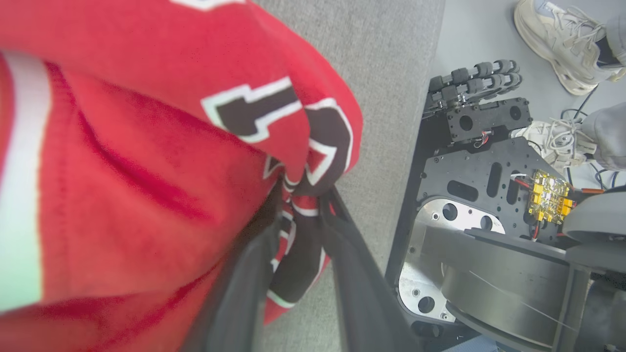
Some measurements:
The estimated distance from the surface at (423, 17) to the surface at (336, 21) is 2.2 inches.
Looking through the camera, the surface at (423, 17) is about 5.1 inches away.
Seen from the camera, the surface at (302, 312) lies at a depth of 4.4 inches.
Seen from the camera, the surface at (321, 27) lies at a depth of 4.3 inches.
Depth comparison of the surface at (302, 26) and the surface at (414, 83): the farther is the surface at (414, 83).
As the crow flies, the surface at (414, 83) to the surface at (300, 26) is 2.7 inches.
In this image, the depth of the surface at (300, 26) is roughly 4.2 inches.
